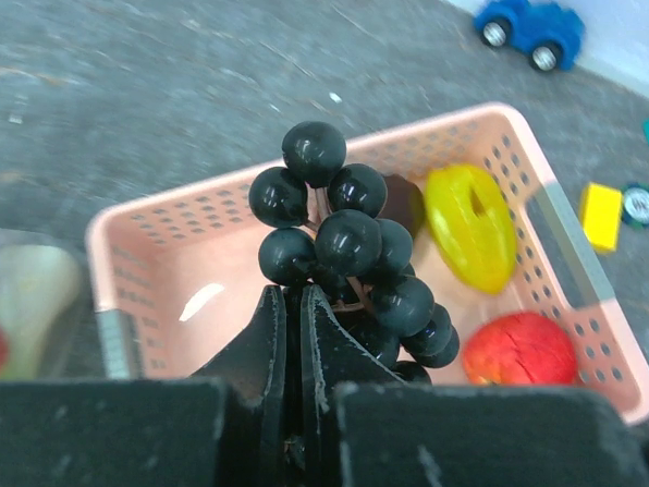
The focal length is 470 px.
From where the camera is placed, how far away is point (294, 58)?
0.43 m

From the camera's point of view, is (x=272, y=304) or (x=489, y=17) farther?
(x=489, y=17)

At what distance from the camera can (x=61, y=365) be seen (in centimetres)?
34.3

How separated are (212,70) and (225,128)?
6.3 cm

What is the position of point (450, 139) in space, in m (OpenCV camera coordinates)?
(0.088, -0.073, 0.335)

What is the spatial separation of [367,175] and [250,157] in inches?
10.92

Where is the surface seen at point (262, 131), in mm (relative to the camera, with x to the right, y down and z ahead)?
(-54, -98, 407)

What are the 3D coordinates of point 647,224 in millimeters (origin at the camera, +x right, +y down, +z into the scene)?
(259, -15, 388)

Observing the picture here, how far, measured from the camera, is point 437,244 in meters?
0.34

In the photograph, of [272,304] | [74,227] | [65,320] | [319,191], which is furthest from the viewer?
[74,227]

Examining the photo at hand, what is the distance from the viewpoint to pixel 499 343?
1.007 feet

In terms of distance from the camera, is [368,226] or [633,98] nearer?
[368,226]

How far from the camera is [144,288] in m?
0.33

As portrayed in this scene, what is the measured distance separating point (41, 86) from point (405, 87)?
1.090 feet

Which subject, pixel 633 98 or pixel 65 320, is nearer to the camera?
pixel 65 320

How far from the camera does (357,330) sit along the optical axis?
14.0 centimetres

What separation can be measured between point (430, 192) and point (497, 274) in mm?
73

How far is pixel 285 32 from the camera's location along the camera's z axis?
0.44 meters

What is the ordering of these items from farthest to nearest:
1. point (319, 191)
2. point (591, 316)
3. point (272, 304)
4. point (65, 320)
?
point (65, 320), point (591, 316), point (319, 191), point (272, 304)

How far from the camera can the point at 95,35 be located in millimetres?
435

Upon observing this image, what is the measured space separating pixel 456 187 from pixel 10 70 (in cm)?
41.4

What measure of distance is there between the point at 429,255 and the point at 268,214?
25.3cm

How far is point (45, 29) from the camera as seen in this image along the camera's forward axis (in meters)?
0.44
